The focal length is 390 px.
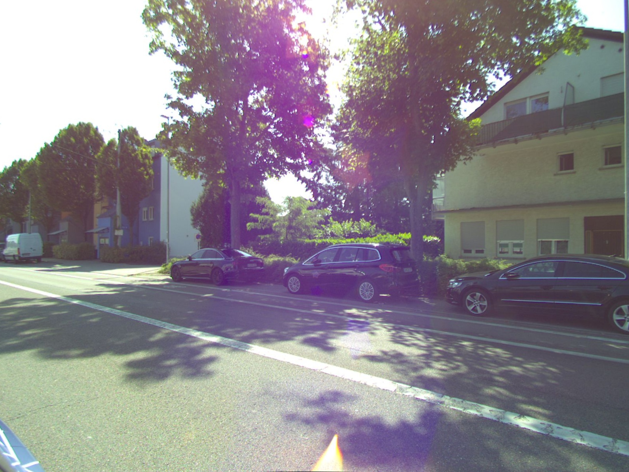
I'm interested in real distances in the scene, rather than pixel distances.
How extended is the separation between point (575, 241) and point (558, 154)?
3.67 metres

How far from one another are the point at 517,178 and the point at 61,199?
38412 millimetres

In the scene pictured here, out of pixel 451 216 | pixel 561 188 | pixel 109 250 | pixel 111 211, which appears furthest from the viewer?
pixel 111 211

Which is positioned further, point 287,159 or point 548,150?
point 287,159

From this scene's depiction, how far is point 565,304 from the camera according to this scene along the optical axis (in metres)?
7.75

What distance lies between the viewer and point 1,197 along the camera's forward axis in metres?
51.1

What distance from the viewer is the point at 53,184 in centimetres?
3634

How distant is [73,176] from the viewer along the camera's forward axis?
36475 millimetres

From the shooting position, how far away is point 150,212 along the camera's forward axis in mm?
35915

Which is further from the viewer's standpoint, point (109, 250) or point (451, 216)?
point (109, 250)

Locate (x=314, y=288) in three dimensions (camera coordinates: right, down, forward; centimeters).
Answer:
(0, 156, 1201)

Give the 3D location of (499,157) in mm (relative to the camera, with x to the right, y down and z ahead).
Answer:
(8772, -3601, 18727)

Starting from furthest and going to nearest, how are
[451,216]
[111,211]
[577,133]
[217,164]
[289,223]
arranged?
1. [111,211]
2. [289,223]
3. [451,216]
4. [217,164]
5. [577,133]

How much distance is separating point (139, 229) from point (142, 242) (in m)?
1.31

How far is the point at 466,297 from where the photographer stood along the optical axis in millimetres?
9121

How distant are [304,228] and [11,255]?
29.5 metres

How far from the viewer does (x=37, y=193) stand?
44250 mm

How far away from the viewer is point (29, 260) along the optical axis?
34617mm

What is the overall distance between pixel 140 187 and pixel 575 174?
29.2 m

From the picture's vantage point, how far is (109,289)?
1324 cm

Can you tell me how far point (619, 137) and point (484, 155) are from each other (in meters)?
5.28

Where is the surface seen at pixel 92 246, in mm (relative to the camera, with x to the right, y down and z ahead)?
(-21350, 1019, 37490)

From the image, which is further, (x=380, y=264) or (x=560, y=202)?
(x=560, y=202)
